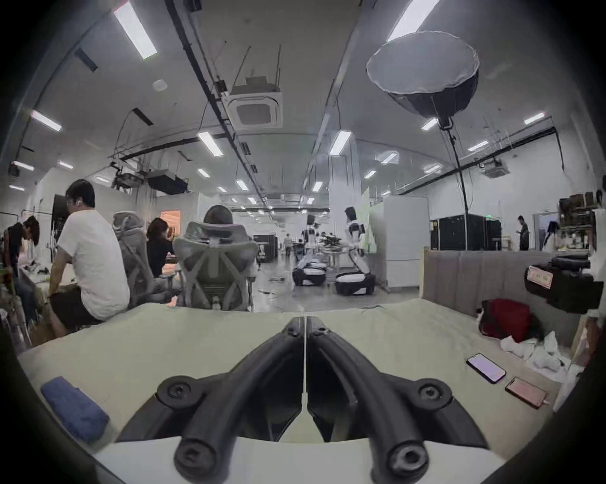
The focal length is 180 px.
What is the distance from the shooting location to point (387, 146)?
6.347 meters

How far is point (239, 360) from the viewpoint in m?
0.512

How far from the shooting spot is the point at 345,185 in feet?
19.857

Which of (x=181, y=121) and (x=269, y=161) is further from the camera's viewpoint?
(x=269, y=161)

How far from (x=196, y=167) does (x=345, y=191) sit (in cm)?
618.6

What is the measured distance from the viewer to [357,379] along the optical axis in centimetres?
5.5

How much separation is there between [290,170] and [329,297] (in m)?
6.500

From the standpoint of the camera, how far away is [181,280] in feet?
3.913

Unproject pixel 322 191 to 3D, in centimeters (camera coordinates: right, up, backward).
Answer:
(82.3, 224.5, -771.0)

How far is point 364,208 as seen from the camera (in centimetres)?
388.8

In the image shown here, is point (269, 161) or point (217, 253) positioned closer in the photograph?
point (217, 253)

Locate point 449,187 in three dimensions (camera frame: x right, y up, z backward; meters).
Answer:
(5.628, 2.139, -5.260)

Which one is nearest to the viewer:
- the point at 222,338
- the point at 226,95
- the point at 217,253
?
the point at 222,338

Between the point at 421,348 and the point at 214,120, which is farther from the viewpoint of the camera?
the point at 214,120

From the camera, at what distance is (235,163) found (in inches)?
254.88

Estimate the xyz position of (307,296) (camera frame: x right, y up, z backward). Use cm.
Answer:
(6.5, -92.3, -300.3)

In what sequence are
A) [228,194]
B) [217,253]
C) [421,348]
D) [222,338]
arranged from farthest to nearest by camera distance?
1. [228,194]
2. [217,253]
3. [222,338]
4. [421,348]

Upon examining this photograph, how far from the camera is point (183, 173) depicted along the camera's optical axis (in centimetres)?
587.2

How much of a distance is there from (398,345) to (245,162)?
658.6cm

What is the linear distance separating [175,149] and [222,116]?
410.2 cm

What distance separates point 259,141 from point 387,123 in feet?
15.387

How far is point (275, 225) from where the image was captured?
8.074m

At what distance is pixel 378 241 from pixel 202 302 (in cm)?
324.7
